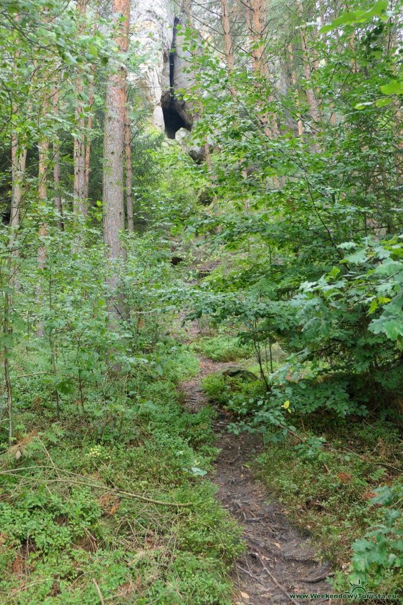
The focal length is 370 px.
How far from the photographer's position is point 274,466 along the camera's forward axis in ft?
16.2

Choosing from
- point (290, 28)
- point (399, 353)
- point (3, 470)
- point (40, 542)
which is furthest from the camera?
point (290, 28)

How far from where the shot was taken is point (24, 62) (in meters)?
3.93

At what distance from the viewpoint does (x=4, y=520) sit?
3258 millimetres

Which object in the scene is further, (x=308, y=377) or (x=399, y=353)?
(x=399, y=353)

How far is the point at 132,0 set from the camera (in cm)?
2344

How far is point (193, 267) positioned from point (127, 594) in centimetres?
1218

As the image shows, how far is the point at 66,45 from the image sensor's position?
10.5 ft

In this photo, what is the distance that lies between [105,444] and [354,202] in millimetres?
5086

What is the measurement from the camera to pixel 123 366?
4551mm

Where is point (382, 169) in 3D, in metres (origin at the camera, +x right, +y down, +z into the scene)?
(2.85, -2.10, 5.79)

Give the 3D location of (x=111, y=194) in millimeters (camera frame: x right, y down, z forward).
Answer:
(-1888, -2264, 7676)

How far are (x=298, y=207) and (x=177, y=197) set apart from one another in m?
1.96

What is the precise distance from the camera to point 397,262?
2.13m

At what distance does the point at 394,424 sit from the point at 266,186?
173 inches

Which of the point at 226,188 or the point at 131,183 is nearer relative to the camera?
the point at 226,188

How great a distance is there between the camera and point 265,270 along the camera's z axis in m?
6.02

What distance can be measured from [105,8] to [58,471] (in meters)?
16.0

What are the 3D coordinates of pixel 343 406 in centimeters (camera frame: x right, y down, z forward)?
(192, 141, 498)

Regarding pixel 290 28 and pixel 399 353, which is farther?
pixel 290 28

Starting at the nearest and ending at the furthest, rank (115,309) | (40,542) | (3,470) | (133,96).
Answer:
1. (40,542)
2. (3,470)
3. (115,309)
4. (133,96)

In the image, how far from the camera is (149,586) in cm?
302

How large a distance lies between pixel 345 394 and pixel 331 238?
7.39 feet
